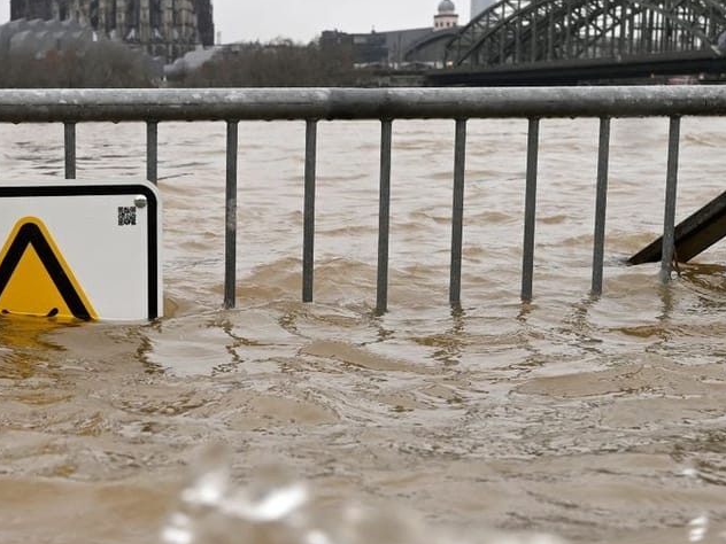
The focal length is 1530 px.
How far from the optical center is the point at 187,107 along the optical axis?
18.6 feet

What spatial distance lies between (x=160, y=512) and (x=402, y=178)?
14842 millimetres

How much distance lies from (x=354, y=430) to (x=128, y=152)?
19705mm

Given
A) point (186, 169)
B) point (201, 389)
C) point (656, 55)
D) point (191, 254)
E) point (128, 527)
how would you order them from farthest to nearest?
point (656, 55)
point (186, 169)
point (191, 254)
point (201, 389)
point (128, 527)

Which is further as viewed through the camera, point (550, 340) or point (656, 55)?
point (656, 55)

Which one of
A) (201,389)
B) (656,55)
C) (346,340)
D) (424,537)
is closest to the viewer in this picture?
(424,537)

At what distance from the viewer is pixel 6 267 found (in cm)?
547

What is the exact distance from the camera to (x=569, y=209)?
46.2 ft

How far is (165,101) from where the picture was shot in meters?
5.63

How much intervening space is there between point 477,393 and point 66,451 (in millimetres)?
1550

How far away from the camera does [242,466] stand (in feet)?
11.8

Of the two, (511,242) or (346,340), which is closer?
(346,340)

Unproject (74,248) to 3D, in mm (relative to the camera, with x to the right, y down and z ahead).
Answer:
(-1052, -92, 5538)

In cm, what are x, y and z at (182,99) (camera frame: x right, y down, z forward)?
(-66, -63, 558)

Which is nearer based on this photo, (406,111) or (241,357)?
(241,357)

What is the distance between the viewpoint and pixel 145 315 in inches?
223

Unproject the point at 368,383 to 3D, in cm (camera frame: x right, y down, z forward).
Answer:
(1, 35, 488)

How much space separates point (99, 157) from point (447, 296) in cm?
1497

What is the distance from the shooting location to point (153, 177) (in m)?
5.94

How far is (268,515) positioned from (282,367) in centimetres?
363

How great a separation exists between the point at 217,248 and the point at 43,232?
426 centimetres

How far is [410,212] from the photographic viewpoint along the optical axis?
12709 mm

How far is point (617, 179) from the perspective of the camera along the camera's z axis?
2012cm
